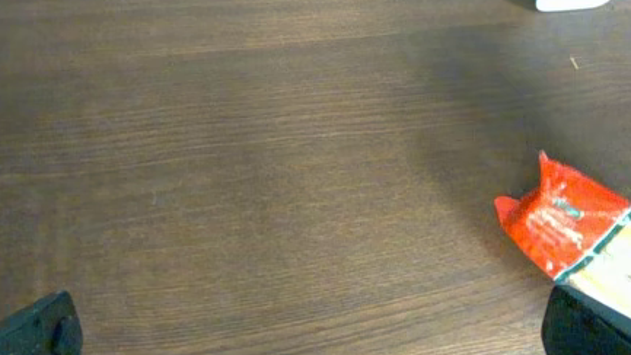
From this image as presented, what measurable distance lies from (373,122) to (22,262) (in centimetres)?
29.9

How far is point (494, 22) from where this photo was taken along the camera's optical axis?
470 millimetres

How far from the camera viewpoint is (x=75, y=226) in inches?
14.44

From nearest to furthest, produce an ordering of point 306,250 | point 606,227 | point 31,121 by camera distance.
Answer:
point 606,227 → point 306,250 → point 31,121

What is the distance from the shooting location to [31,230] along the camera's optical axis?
1.192ft

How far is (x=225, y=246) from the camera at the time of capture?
36.9 cm

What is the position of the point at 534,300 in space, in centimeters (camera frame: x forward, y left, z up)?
(36.9, -16.8, -9.5)

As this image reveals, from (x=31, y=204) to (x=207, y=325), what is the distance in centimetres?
17.0

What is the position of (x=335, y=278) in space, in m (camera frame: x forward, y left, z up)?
(0.365, -0.015, -0.076)

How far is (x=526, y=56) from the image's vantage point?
0.46 metres

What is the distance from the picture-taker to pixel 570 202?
1.086 feet

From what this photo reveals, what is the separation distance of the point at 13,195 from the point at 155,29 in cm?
18.9

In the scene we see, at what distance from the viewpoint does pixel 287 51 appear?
0.44 m

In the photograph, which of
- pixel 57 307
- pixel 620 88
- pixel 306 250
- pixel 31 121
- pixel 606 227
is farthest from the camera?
pixel 620 88

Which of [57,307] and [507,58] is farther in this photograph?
[507,58]

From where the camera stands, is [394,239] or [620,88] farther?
[620,88]

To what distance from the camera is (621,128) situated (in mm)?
433

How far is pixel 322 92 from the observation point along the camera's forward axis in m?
0.43

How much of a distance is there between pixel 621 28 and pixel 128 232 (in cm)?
51.5

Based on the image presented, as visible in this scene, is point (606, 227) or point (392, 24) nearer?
point (606, 227)

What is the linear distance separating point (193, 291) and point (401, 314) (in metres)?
0.16

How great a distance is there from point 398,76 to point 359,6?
0.09 m

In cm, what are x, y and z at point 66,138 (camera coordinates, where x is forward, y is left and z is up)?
(39.3, 20.9, 3.3)
